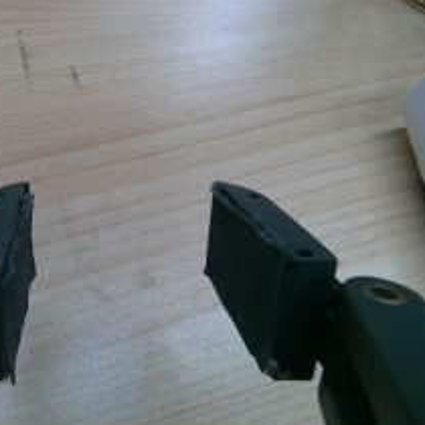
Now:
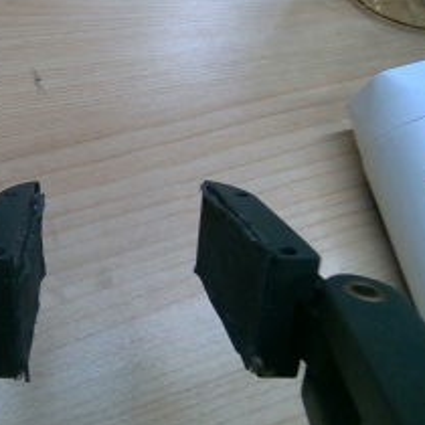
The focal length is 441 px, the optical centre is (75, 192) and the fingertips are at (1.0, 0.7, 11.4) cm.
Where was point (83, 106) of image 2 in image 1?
[122, 102]
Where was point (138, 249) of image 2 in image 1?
[181, 249]
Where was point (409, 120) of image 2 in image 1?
out of view
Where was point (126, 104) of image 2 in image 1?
[166, 100]
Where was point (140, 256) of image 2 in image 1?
[183, 255]
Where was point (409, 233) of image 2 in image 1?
out of view
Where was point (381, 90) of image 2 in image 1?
out of view
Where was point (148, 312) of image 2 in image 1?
[192, 313]
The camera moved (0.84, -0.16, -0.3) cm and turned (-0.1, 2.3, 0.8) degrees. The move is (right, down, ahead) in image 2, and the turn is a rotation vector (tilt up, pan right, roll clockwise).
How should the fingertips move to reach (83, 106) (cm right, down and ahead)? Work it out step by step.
In image 1: (122, 102)
Lens distortion: small
Without the rotation = (122, 102) rotated by (0.1, -2.3, -0.8) degrees = (103, 101)
Disparity in x = 103 - 83 = 20 px
Pixels from centre = 103 - 75 = 28 px
Depth = (focal length × move right - pixels from centre × move ahead) / disparity = (441 × 0.84 - 28 × (-0.3)) / 20 = (370.44 - (-8.4)) / 20 = 378.84 / 20 = 18.9 cm
Right of the camera = (x - centre x) × depth / focal length = (83 - 75) × 18.9 / 441 = 0.3 cm
Down from the camera = (y - centre y) × depth / focal length = (106 - 192) × 18.9 / 441 = -3.7 cm
From the fingertips = (right, down, depth) - fingertips = (0.3, -3.7, 18.9) - (1.0, 0.7, 11.4) = (-0.7, -4.4, 7.5) cm
Between the fingers? no
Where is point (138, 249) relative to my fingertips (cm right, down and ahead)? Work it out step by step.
In image 1: (181, 249)
Lens distortion: small
Without the rotation = (181, 249) rotated by (0.1, -2.3, -0.8) degrees = (163, 246)
Disparity in x = 163 - 138 = 25 px
Pixels from centre = 163 - 75 = 88 px
Depth = (focal length × move right - pixels from centre × move ahead) / disparity = (441 × 0.84 - 88 × (-0.3)) / 25 = (370.44 - (-26.4)) / 25 = 396.84 / 25 = 15.9 cm
Right of the camera = (x - centre x) × depth / focal length = (138 - 75) × 15.9 / 441 = 2.3 cm
Down from the camera = (y - centre y) × depth / focal length = (249 - 192) × 15.9 / 441 = 2.1 cm
From the fingertips = (right, down, depth) - fingertips = (2.3, 2.1, 15.9) - (1.0, 0.7, 11.4) = (1.3, 1.4, 4.5) cm
Between the fingers? no
